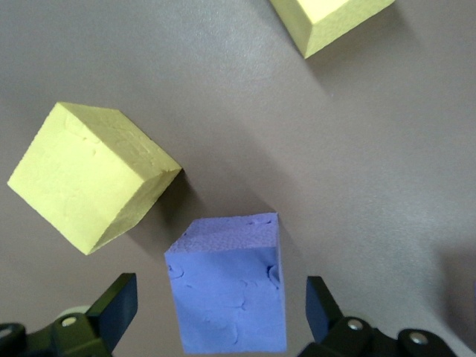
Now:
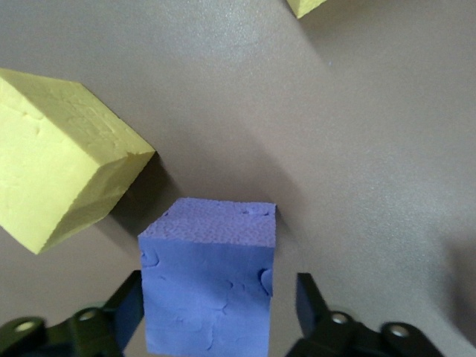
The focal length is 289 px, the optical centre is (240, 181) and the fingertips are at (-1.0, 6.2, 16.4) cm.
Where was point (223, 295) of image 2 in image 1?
[240, 293]
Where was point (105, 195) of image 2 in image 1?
[141, 206]
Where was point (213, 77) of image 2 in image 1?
[232, 106]
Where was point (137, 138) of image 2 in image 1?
[167, 157]
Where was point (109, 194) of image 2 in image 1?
[144, 205]
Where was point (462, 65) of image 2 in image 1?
[445, 97]
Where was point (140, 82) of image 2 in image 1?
[170, 110]
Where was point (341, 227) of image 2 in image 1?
[344, 235]
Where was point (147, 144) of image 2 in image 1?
[175, 162]
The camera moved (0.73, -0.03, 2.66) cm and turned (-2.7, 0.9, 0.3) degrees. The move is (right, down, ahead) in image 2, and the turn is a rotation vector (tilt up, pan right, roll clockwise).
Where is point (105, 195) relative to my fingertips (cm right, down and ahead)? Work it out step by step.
In image 1: (141, 206)
Lens distortion: small
With the camera's turn undone = (141, 206) rotated by (2.7, -0.9, -0.3) degrees = (136, 193)
Shift in x = 136 - 105 = 31 px
Pixels from centre = 136 - 240 = -104 px
Depth = (focal length · move right - pixels from centre · move ahead) / shift = (289 · 0.73 - (-104) · 2.66) / 31 = (210.97 - (-276.64)) / 31 = 487.61 / 31 = 15.7 cm
Right of the camera = (x - centre x) · depth / focal length = (105 - 240) · 15.7 / 289 = -7.3 cm
Down from the camera = (y - centre y) · depth / focal length = (195 - 181) · 15.7 / 289 = 0.8 cm
Offset = (right, down, depth) - fingertips = (-7.3, 0.8, 15.7) - (-1.0, 6.2, 16.4) = (-6.3, -5.4, -0.7) cm
Between the fingers? no
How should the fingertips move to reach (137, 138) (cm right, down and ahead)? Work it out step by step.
In image 1: (167, 157)
Lens distortion: small
With the camera's turn undone = (167, 157) rotated by (2.7, -0.9, -0.3) degrees = (162, 143)
Shift in x = 162 - 137 = 25 px
Pixels from centre = 162 - 240 = -78 px
Depth = (focal length · move right - pixels from centre · move ahead) / shift = (289 · 0.73 - (-78) · 2.66) / 25 = (210.97 - (-207.48)) / 25 = 418.45 / 25 = 16.7 cm
Right of the camera = (x - centre x) · depth / focal length = (137 - 240) · 16.7 / 289 = -6.0 cm
Down from the camera = (y - centre y) · depth / focal length = (138 - 181) · 16.7 / 289 = -2.5 cm
Offset = (right, down, depth) - fingertips = (-6.0, -2.5, 16.7) - (-1.0, 6.2, 16.4) = (-5.0, -8.7, 0.3) cm
Between the fingers? no
